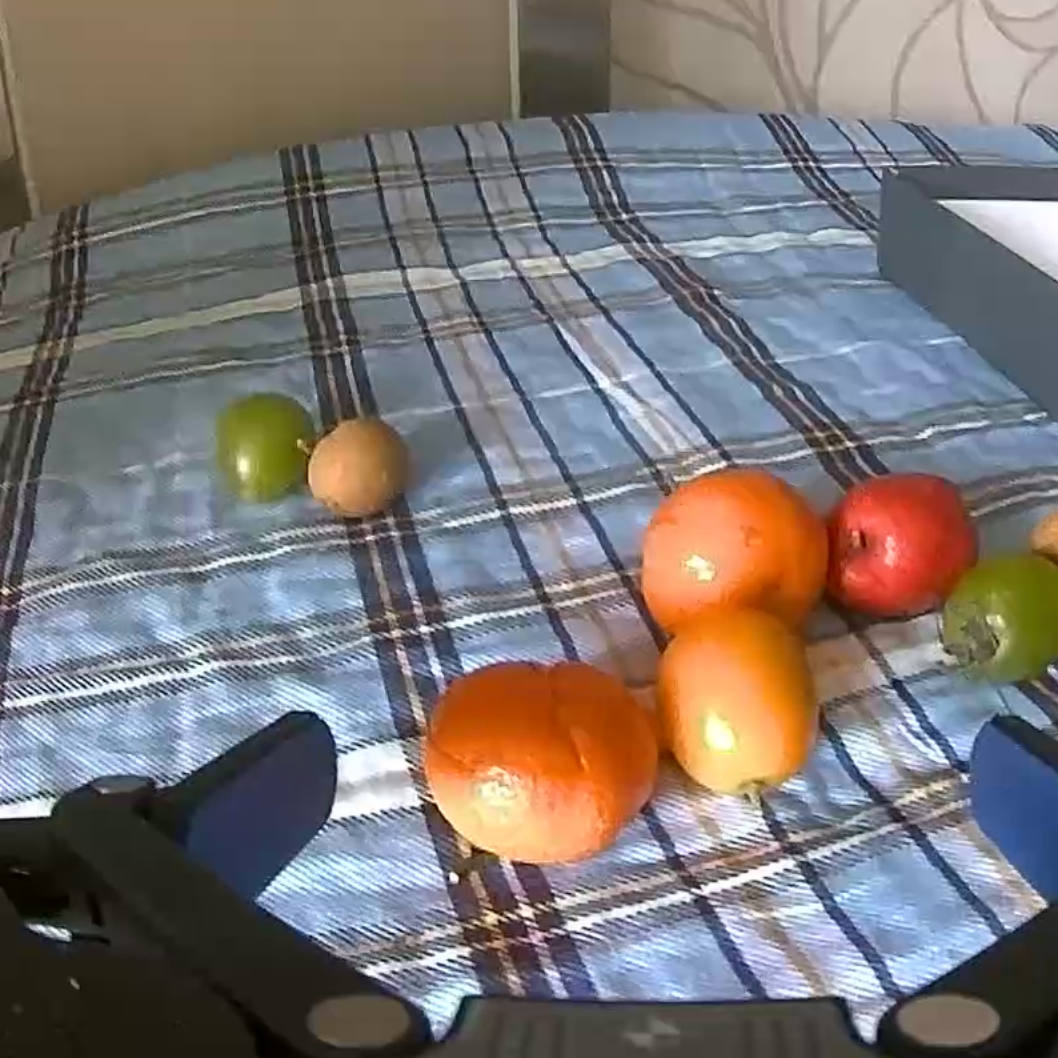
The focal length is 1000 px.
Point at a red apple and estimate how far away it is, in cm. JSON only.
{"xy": [898, 530], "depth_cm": 20.6}
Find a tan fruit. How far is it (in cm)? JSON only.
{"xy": [359, 465], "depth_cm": 23.5}
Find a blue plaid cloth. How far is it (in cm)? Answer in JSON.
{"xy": [17, 602], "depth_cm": 21.0}
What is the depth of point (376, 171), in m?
0.401
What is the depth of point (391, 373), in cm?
30.1
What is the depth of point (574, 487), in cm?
25.6
